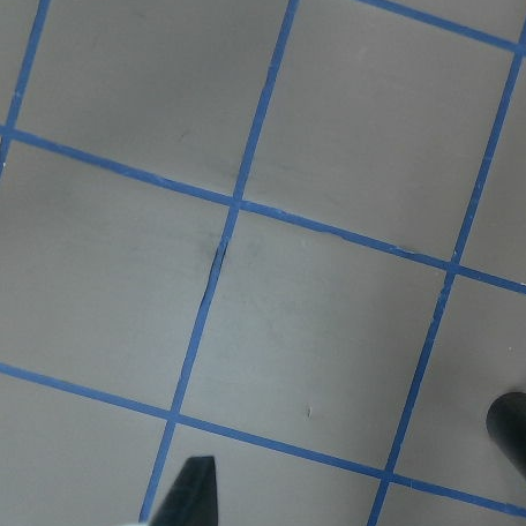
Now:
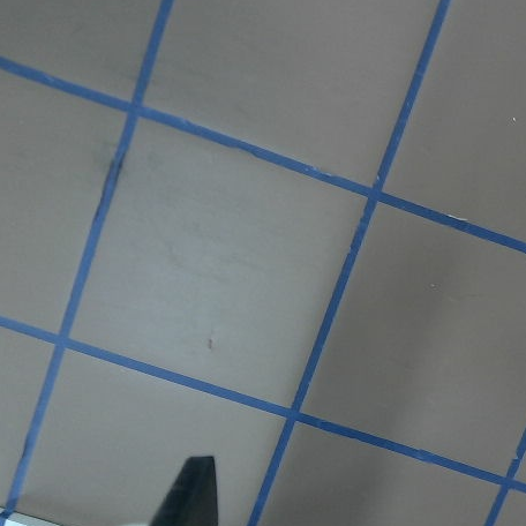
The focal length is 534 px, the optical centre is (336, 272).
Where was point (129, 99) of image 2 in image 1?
[231, 194]
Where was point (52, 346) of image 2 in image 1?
[164, 422]
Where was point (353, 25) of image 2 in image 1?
[428, 121]
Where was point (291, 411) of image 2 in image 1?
[385, 472]
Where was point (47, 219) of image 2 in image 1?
[159, 306]
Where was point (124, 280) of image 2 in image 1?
[228, 358]
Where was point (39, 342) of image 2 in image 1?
[153, 418]
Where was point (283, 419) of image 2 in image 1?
[377, 480]
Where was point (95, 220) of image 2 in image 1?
[202, 305]
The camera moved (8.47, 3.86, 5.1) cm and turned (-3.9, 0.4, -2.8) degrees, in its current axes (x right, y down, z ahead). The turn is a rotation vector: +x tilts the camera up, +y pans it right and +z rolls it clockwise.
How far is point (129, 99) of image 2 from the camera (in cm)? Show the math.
Same point in image 1: (231, 194)
Lens distortion: small
Without the rotation = (231, 194) rotated by (3.9, -0.4, 2.8) degrees = (231, 151)
Shift in x = 231 − 129 = 102 px
Pixels from centre = 231 − 336 = -105 px
Depth = (focal length × move right − pixels from centre × move ahead) / shift = (534 × 8.47 − (-105) × 5.1) / 102 = (4522.98 − (-535.5)) / 102 = 5058.48 / 102 = 49.6 cm
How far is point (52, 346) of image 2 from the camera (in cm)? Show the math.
Same point in image 1: (164, 422)
Lens distortion: small
Without the rotation = (164, 422) rotated by (3.9, -0.4, 2.8) degrees = (157, 375)
Shift in x = 157 − 52 = 105 px
Pixels from centre = 157 − 336 = -179 px
Depth = (focal length × move right − pixels from centre × move ahead) / shift = (534 × 8.47 − (-179) × 5.1) / 105 = (4522.98 − (-912.9)) / 105 = 5435.88 / 105 = 51.8 cm
